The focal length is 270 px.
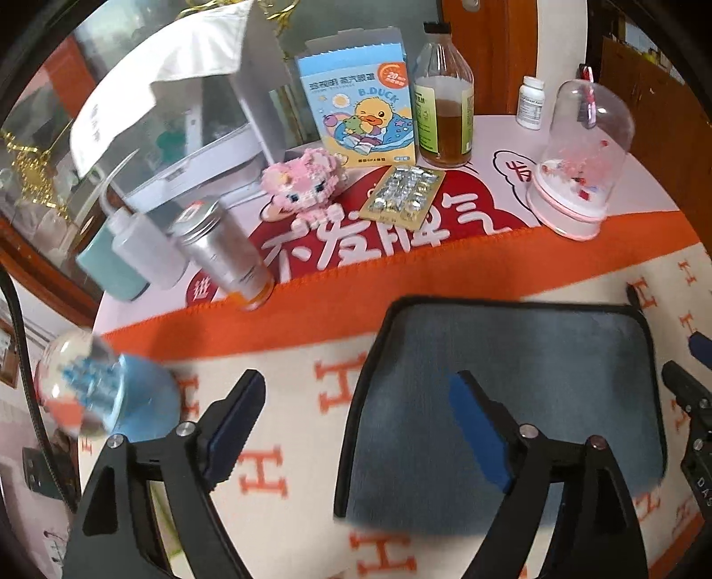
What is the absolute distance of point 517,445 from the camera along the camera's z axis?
0.064 metres

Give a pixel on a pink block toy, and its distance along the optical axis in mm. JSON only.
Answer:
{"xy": [303, 183], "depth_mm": 259}

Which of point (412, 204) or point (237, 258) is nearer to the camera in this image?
point (237, 258)

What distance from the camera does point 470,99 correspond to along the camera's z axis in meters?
0.234

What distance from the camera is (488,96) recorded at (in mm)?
377

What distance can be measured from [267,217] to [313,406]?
25.1 cm

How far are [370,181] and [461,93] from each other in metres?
0.167

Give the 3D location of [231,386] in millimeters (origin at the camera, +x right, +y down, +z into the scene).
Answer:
(-116, 80, 233)

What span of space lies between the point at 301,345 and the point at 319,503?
13.9 centimetres

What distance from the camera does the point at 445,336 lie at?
20.7 cm

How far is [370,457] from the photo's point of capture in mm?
164

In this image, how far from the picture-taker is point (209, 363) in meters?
0.249

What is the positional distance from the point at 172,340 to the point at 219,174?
0.750 feet

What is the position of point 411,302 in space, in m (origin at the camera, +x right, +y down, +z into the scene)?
(0.047, 0.001, 0.223)

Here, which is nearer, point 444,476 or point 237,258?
point 444,476

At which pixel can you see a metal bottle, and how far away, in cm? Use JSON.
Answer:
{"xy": [223, 250], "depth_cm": 20.9}

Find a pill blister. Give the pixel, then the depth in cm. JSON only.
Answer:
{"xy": [403, 194], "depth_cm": 30.0}

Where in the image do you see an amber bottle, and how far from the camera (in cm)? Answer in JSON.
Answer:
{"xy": [445, 103], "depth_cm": 23.8}

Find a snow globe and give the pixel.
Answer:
[89,392]

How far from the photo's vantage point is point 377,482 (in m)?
0.153

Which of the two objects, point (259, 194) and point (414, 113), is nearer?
point (414, 113)

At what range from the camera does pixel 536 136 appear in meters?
0.344

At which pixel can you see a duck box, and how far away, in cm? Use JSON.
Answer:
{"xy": [361, 107], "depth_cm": 26.9}
